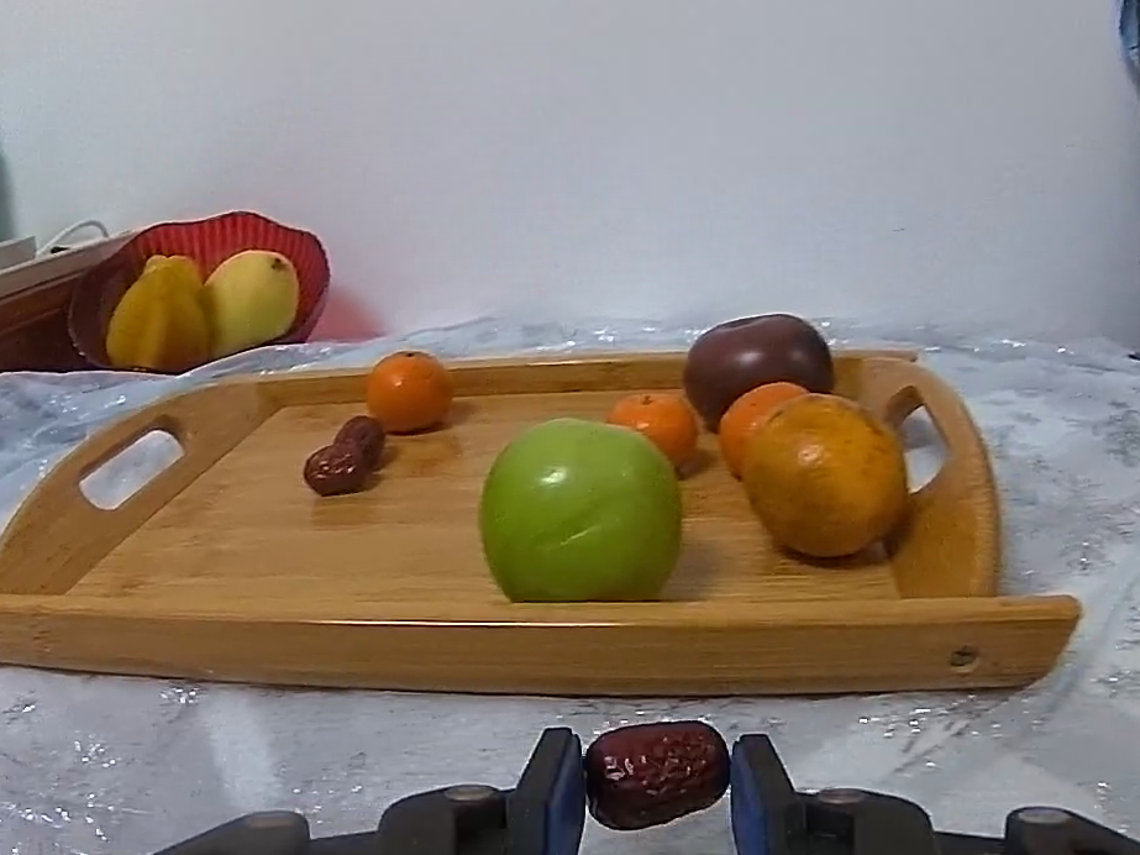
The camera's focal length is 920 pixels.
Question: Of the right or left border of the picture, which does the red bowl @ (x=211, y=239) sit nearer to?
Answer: left

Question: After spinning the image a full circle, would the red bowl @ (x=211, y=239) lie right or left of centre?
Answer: left

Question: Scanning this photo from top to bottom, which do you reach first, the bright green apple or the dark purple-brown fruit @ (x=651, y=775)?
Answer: the bright green apple

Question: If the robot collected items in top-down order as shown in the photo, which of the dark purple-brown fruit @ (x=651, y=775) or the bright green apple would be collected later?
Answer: the dark purple-brown fruit

